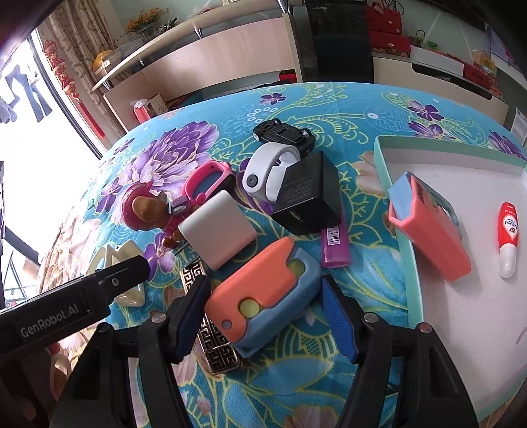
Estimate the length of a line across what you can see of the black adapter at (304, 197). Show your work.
Real size: about 5.6 cm
Edges: (301, 159), (308, 233)
Size in pixels = sqrt((308 - 301)^2 + (233 - 159)^2) = 74 px
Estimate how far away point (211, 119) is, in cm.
29.3
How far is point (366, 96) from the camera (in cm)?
23.0
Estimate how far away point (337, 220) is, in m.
0.13
